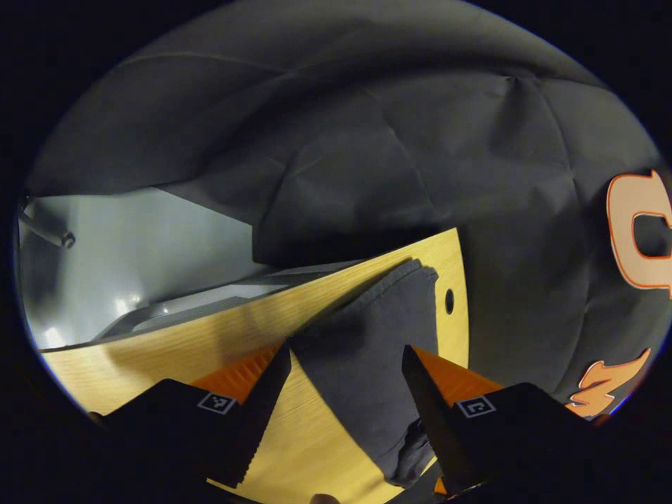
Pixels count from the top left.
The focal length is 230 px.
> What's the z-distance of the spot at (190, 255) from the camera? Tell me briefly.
That's 0.692m.
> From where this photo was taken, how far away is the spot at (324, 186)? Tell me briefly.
I'd estimate 0.570m.
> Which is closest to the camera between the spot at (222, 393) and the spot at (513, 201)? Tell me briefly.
Pretty sure it's the spot at (222, 393).
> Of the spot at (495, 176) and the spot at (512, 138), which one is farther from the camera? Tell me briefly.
The spot at (495, 176) is farther.
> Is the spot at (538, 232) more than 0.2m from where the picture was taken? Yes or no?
yes
